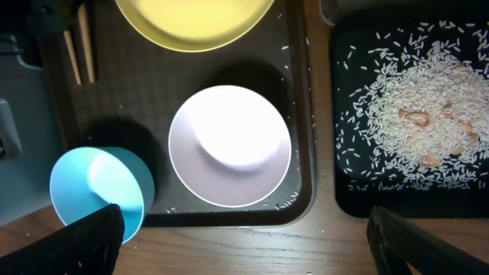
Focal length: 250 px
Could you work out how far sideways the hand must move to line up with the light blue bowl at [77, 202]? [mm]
207 mm left, roughly.
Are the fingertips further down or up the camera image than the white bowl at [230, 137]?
In the camera image, the fingertips appear further down.
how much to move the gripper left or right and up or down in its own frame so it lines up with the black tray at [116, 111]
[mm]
In the tool frame, pointing the fingers straight at the black tray at [116, 111] calls for a shift of 155 mm left and 27 mm down.
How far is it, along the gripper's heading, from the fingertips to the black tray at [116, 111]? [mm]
Around 214 mm forward.
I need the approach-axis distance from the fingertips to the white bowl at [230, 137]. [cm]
About 18.0 cm, forward only.
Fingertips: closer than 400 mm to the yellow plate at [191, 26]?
yes
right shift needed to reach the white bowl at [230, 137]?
no
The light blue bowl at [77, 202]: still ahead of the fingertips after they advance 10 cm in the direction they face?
yes
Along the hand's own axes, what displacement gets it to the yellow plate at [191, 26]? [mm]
Move the gripper 56 mm left, 69 mm up and 216 mm forward.
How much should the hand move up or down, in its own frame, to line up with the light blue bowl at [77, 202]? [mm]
It's 131 mm down.
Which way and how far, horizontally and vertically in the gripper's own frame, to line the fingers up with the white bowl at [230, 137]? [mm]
The sideways and vertical offset from the gripper's axis to the white bowl at [230, 137] is 14 mm left and 46 mm down.
